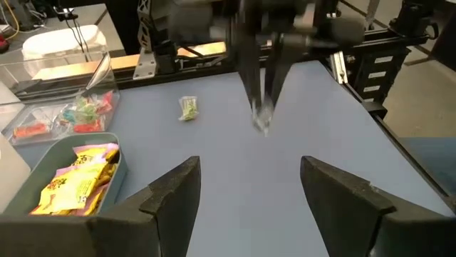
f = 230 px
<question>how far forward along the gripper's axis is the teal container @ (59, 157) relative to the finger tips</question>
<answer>21.0 cm</answer>
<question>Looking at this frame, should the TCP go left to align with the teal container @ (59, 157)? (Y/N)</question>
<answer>Y</answer>
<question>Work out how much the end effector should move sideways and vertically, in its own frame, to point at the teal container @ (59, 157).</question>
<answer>26.5 cm left, 9.8 cm down</answer>
